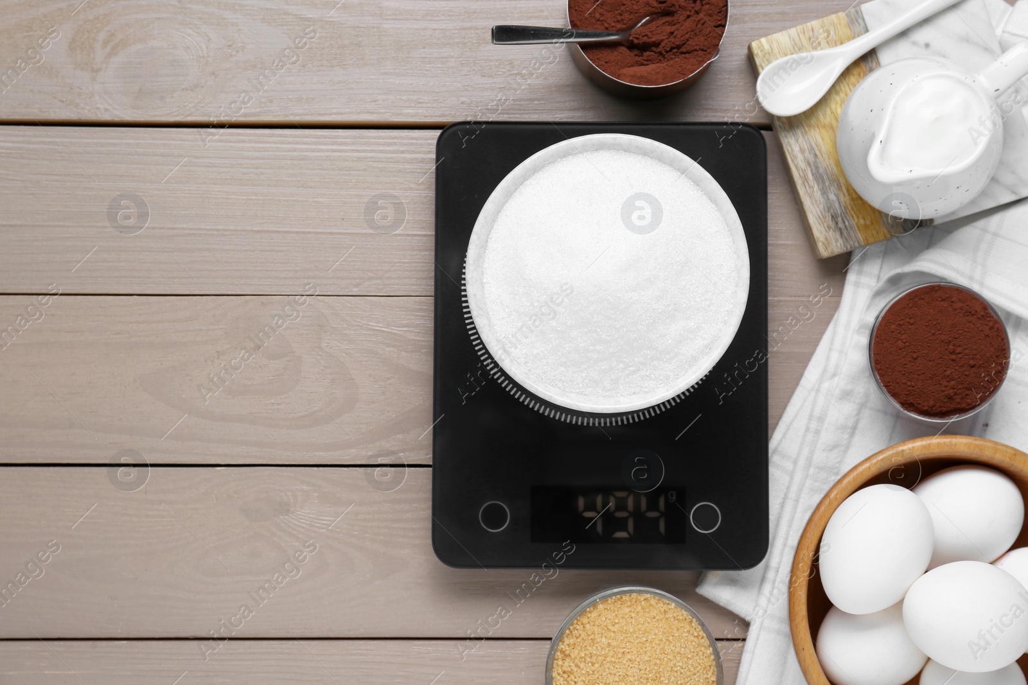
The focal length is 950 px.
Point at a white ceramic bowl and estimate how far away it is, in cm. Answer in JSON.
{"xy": [508, 193], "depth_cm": 41.5}
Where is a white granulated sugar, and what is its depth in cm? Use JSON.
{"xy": [608, 277], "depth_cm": 39.2}
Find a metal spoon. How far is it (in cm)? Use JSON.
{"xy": [563, 33], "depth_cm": 45.9}
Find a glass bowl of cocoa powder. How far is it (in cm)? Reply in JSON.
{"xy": [939, 351], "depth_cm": 46.3}
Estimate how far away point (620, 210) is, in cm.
40.3
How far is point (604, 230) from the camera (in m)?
0.398
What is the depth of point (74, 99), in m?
0.510
